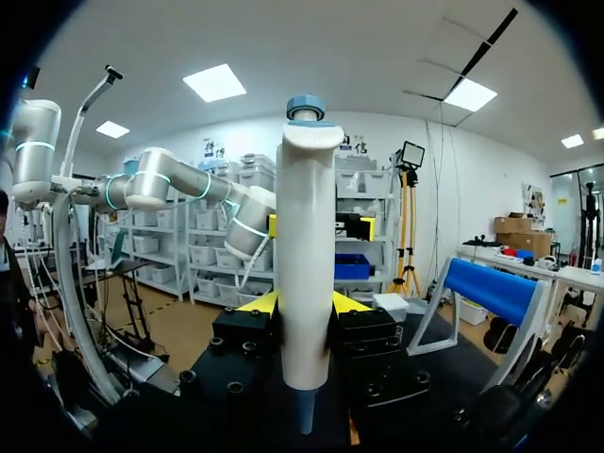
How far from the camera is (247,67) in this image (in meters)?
1.529

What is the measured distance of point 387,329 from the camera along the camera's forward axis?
0.221ft

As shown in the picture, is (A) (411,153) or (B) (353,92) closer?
(A) (411,153)

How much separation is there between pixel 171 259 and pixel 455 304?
112.20 inches

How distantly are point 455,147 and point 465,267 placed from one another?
3.036 metres

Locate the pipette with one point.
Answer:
(306, 265)

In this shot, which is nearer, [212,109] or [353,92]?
[353,92]

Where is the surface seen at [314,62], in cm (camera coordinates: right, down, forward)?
(8.4, -155.1, 150.4)

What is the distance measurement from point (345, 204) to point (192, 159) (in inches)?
95.57

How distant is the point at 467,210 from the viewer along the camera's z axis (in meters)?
2.258

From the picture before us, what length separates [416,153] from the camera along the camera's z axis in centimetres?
159.2

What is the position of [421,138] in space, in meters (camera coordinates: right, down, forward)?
(1.653, -1.183, 2.339)

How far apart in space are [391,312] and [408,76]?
7.290 feet

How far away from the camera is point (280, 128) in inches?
99.85

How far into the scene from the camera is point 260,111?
248.1 centimetres

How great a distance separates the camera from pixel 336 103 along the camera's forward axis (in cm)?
225.9

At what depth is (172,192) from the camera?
90.23 inches

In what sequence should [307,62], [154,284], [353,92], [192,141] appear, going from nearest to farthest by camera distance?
1. [307,62]
2. [353,92]
3. [154,284]
4. [192,141]
